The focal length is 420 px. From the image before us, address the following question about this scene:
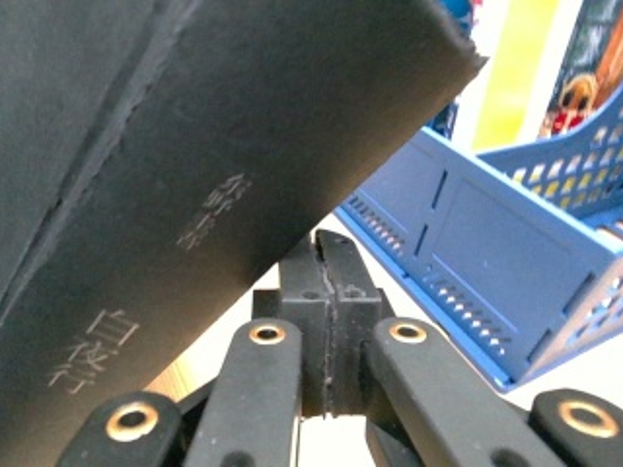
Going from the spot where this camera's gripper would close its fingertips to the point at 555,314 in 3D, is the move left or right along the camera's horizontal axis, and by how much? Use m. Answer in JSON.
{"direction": "right", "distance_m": 0.106}

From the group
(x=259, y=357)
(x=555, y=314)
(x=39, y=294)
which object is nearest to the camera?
(x=259, y=357)

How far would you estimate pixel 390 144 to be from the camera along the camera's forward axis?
3.80 inches

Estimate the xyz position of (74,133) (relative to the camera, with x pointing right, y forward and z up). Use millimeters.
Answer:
(-49, 84, 21)

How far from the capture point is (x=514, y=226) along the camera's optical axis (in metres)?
0.20

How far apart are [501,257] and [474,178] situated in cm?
4.1

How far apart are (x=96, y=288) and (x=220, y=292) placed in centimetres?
2.9

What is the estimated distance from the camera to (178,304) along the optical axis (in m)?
0.10

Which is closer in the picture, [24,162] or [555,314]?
[24,162]

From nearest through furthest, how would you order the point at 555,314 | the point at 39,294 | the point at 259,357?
the point at 259,357, the point at 39,294, the point at 555,314

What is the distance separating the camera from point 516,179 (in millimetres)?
267

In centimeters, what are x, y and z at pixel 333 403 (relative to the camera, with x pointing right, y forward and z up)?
(0.4, 8.2, -3.3)

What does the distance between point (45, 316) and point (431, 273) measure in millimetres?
208

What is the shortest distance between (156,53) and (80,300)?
0.06m

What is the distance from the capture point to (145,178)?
0.08m

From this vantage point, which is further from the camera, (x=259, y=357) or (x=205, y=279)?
(x=205, y=279)

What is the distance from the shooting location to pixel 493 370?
0.22 meters

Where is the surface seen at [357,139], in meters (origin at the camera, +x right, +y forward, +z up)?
(0.009, 0.090, 0.020)

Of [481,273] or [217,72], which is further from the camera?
[481,273]

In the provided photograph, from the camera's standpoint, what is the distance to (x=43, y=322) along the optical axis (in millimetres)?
95

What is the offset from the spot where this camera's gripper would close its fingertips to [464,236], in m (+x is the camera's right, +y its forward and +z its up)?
(0.079, 0.115, 0.007)

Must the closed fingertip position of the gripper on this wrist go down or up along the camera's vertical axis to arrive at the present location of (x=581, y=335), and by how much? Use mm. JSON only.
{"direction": "down", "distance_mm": 42}

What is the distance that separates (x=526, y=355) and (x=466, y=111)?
148 millimetres

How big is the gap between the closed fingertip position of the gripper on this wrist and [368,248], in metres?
0.18

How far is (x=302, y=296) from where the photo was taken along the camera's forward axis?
76 mm

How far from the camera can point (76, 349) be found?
103mm

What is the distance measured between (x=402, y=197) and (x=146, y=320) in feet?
0.62
